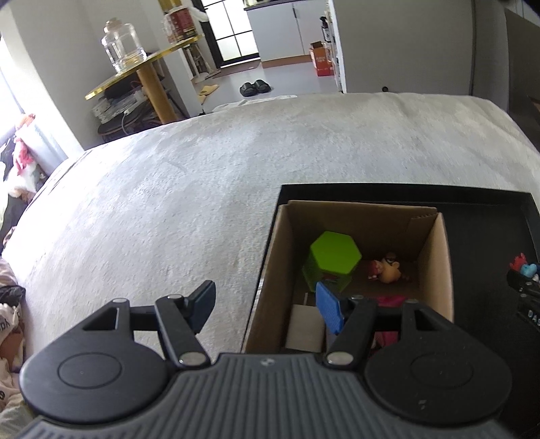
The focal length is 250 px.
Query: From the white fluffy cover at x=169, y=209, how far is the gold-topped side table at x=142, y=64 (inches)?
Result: Approximately 22.7 in.
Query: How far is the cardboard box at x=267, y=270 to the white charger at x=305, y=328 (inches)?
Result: About 3.1 in.
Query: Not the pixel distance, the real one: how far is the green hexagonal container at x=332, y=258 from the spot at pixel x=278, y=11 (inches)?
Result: Approximately 102.7 in.
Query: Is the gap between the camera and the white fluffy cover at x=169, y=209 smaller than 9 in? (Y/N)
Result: N
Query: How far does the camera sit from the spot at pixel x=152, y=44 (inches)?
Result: 46.7 in, roughly.
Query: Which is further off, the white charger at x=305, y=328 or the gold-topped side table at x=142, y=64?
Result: The gold-topped side table is the farther one.
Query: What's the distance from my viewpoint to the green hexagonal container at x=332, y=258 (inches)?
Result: Around 9.0 in.
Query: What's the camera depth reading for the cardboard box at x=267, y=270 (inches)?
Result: Roughly 8.0 in from the viewpoint.
